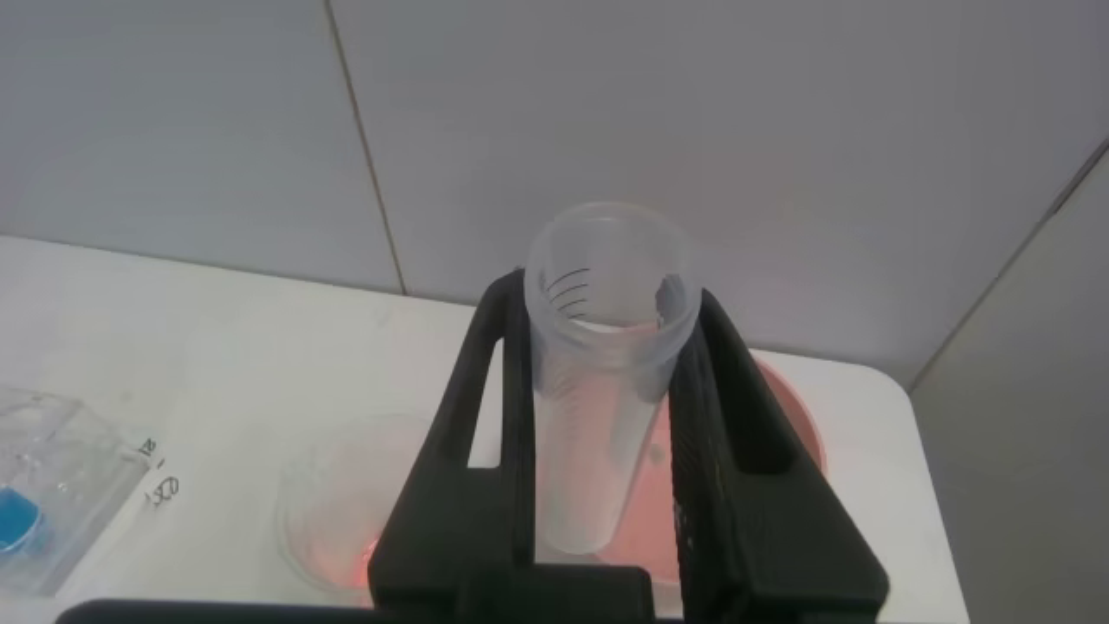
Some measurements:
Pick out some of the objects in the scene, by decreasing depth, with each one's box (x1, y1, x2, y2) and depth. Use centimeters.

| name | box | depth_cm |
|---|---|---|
| pink plate | [598, 362, 825, 584] | 31.4 |
| clear plastic bag | [0, 388, 149, 596] | 31.1 |

